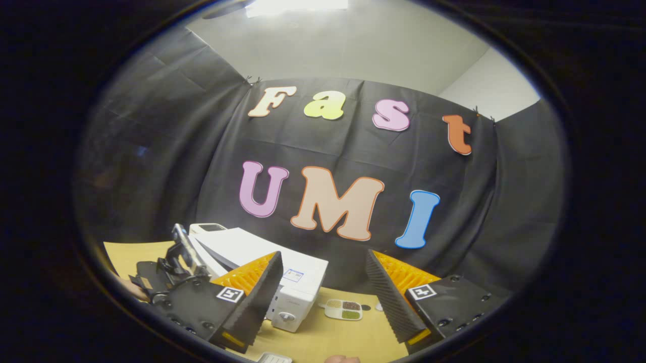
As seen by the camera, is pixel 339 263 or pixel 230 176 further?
pixel 230 176

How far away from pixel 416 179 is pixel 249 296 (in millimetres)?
749

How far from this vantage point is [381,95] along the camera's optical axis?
0.745 metres

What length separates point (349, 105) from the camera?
75.4 cm

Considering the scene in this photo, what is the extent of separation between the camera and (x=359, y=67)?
1331 mm

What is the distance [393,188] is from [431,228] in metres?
0.287

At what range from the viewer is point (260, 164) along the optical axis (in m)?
0.777

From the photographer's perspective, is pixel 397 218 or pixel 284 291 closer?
pixel 284 291

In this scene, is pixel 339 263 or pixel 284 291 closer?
pixel 284 291

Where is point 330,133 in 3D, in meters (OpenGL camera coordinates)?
(0.025, 0.288, -0.745)

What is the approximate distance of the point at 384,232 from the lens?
25.18 inches

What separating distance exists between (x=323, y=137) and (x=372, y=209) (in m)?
0.439

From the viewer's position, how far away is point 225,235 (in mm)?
474

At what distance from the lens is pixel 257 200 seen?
75.2 centimetres

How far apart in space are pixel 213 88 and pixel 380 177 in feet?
3.846

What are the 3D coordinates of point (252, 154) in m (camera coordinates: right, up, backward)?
(-0.396, 0.192, -0.797)

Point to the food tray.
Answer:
(343, 309)

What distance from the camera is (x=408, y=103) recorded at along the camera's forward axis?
71.3 centimetres
